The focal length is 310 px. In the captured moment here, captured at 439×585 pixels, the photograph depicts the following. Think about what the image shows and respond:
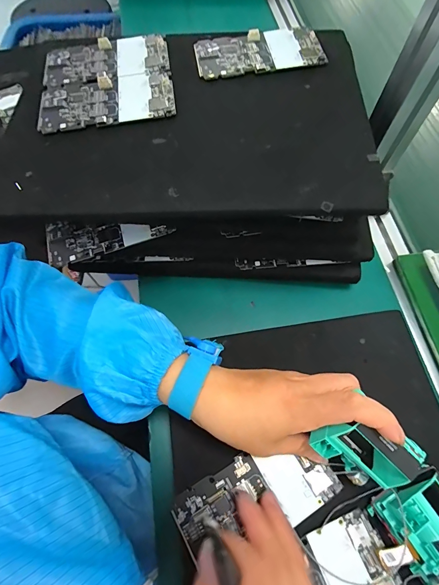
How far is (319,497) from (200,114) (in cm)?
35.8

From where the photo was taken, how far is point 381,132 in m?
0.350

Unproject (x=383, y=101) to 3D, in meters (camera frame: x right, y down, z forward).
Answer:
(0.179, -0.208, 0.341)

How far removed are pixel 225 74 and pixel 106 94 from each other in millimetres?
121

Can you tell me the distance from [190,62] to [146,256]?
20.8cm

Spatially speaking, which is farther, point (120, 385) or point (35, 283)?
point (35, 283)

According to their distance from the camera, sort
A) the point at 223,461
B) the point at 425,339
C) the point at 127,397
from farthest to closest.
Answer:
the point at 425,339, the point at 223,461, the point at 127,397

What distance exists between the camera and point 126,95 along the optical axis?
0.315 m

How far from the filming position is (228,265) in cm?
35.1

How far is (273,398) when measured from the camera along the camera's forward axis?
0.232 metres

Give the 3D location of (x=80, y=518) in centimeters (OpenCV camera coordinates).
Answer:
(-9.2, 15.0, 20.8)

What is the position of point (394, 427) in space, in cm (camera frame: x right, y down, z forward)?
(11.4, 8.8, 20.5)

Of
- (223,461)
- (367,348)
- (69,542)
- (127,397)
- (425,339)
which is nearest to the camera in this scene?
(69,542)

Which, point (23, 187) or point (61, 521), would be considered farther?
point (23, 187)

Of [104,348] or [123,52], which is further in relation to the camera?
[123,52]

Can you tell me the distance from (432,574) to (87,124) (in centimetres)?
46.1

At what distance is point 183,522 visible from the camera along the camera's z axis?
0.252 meters

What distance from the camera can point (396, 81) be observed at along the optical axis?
0.318 m

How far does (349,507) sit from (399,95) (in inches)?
15.22

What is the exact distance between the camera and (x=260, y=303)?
0.370 m

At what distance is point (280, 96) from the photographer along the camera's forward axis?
0.314 meters

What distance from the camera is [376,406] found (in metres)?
0.206

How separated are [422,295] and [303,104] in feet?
0.800
